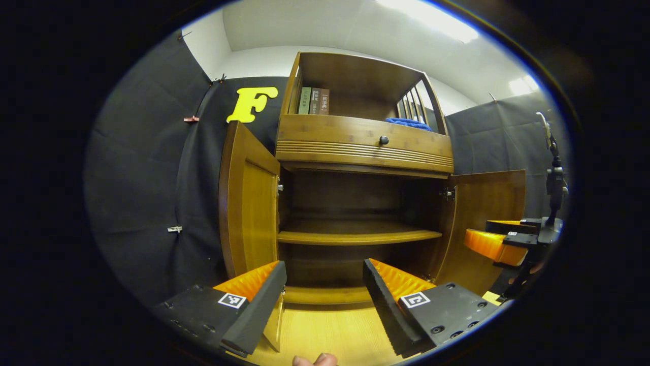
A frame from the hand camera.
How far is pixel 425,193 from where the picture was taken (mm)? about 563 millimetres
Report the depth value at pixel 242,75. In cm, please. about 82.2 centimetres
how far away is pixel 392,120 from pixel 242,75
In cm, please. about 112.3 centimetres
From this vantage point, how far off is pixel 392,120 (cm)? about 49.8 centimetres
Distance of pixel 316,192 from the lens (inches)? about 28.7 inches
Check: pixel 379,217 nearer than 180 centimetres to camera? yep
